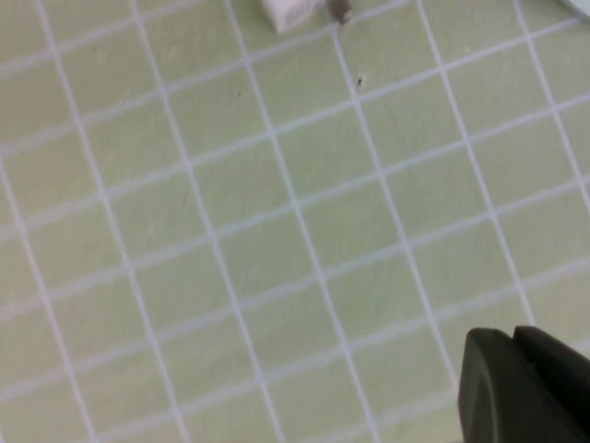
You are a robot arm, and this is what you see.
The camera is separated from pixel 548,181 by 11.5 in.
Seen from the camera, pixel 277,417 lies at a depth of 11.7 in.
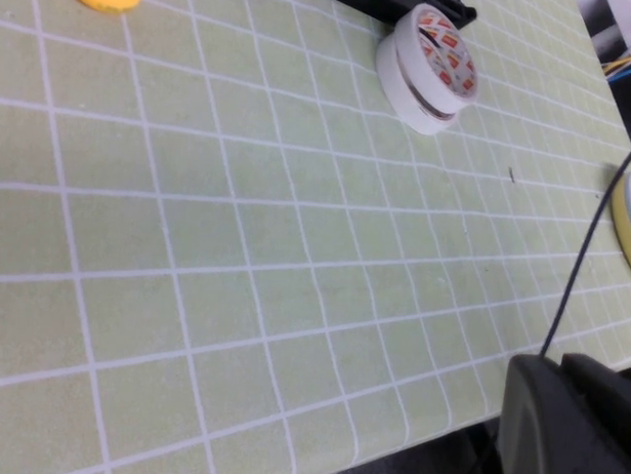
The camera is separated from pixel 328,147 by 16.7 in.
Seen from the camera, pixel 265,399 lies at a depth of 12.2 in.
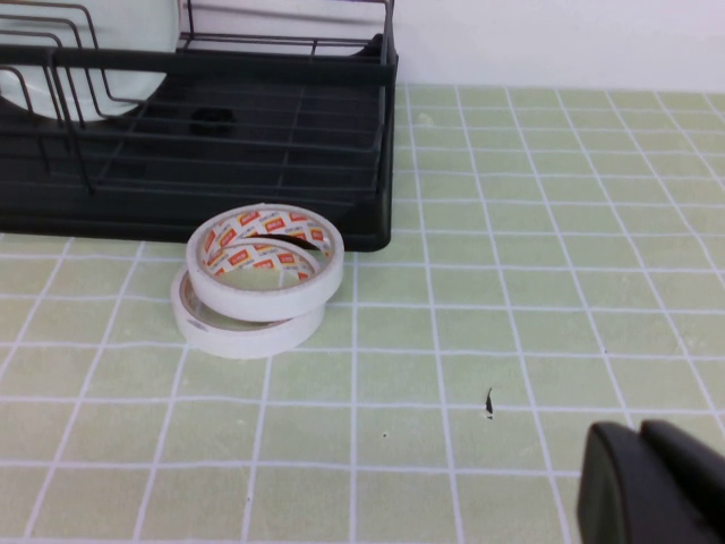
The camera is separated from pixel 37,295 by 16.5 in.
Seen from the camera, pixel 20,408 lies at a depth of 14.1 in.
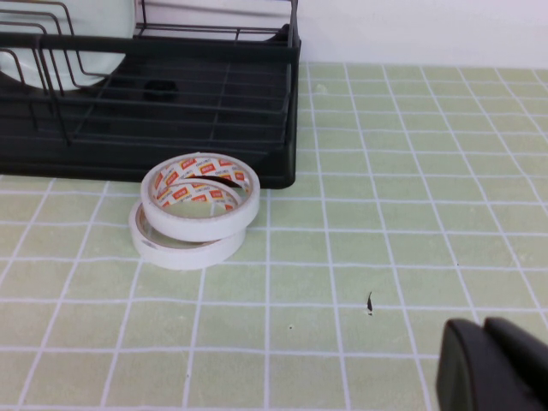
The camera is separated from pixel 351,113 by 22.4 in.
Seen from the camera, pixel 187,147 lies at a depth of 18.5 in.
